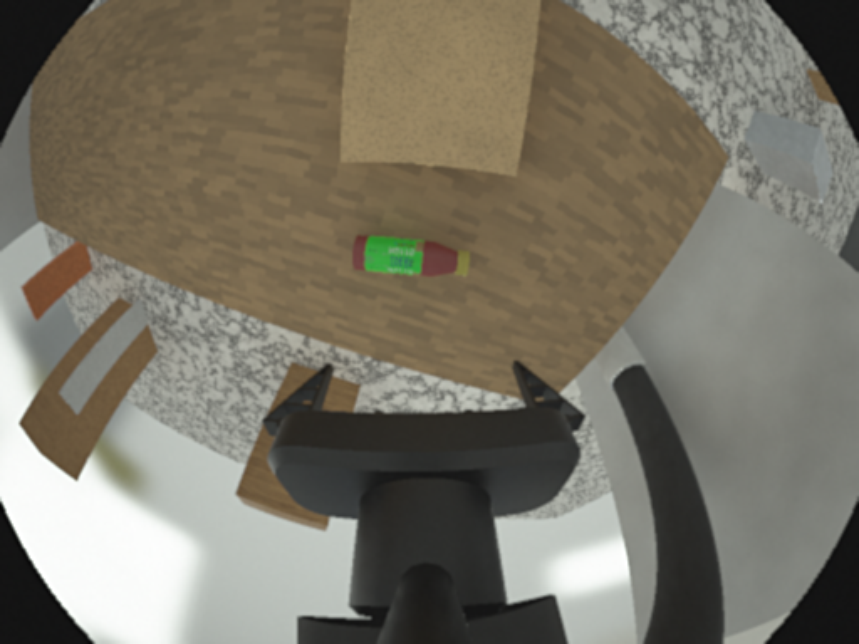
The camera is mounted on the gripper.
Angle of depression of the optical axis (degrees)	52°
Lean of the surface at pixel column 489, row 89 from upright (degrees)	90°
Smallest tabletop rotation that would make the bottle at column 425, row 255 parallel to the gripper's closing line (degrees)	6°
